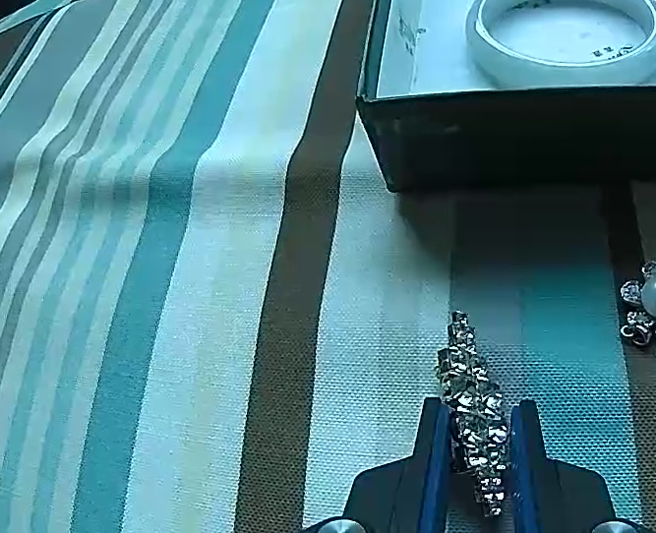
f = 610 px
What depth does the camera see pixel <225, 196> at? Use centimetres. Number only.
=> 18.4
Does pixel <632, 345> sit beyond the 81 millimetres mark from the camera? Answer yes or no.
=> yes
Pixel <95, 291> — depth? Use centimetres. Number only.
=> 18.1
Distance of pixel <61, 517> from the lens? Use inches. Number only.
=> 5.6
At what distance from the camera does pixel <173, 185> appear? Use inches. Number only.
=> 7.6
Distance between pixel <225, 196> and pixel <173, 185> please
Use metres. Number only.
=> 0.022
